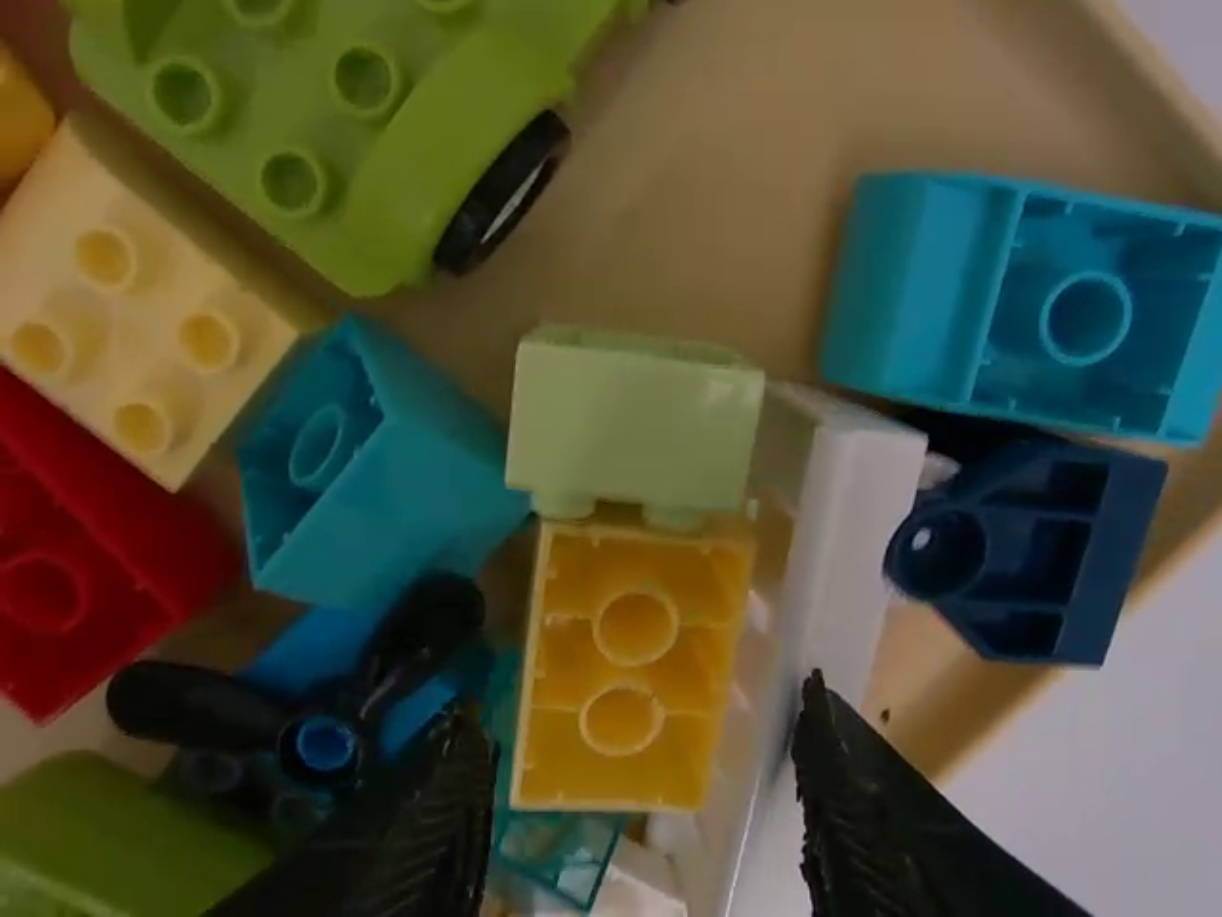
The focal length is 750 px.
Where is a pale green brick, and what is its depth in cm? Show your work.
Location: (636, 426)
Endpoints: (510, 416), (752, 447)
Apparent size = √((752 - 510)² + (447 - 416)²) = 244 px
Real size ≈ 3.1 cm
Distance = focal length × real size / apparent size = 750 × 3.1 / 244 = 9.5 cm
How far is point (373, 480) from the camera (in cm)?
10.3
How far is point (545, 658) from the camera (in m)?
0.104
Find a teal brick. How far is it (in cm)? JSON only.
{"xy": [1030, 304], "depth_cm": 11.1}
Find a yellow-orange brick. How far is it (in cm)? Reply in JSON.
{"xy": [625, 717], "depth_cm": 10.8}
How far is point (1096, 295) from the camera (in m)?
0.110
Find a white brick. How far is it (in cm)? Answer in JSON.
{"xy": [860, 554], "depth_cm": 9.5}
